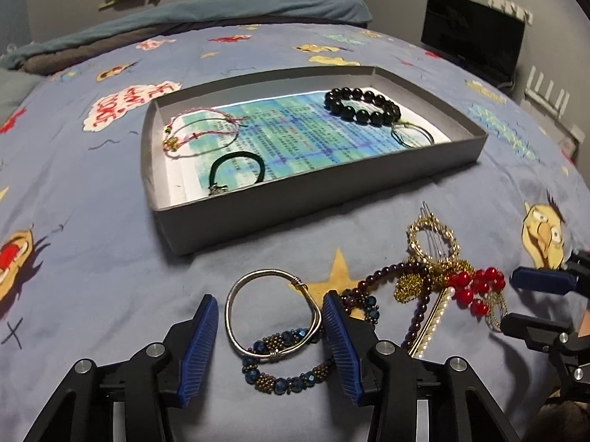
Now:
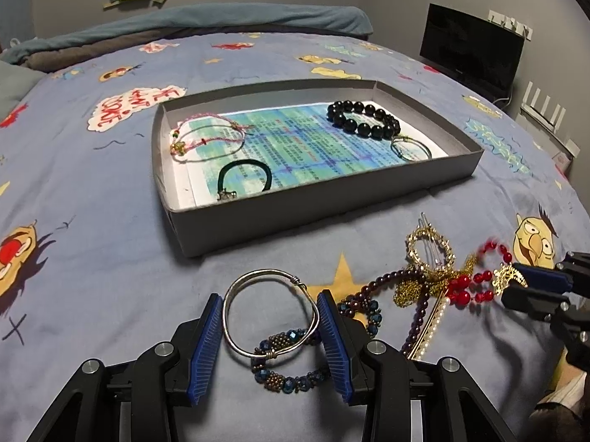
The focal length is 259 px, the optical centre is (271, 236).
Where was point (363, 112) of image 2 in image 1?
[361, 99]
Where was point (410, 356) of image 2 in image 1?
[411, 354]
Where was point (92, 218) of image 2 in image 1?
[87, 219]
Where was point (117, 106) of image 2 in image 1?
[112, 105]
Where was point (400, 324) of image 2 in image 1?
[400, 321]
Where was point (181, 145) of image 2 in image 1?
[173, 141]
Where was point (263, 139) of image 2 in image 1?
[258, 130]
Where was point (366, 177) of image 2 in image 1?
[364, 165]
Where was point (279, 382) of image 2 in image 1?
[269, 383]
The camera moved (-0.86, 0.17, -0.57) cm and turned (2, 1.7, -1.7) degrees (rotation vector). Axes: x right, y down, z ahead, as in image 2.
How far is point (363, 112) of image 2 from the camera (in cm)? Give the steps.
In image 1: (361, 99)
Lens distortion: too large to triangulate
Depth ~ 29.1 cm
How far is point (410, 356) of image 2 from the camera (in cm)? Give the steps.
In image 1: (411, 354)
Lens distortion: too large to triangulate
Depth ~ 11.5 cm
